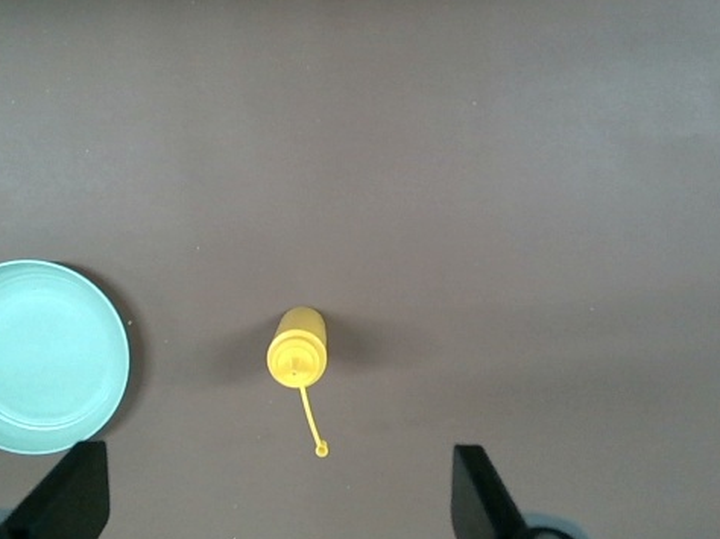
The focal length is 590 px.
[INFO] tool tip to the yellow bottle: 29.6 cm
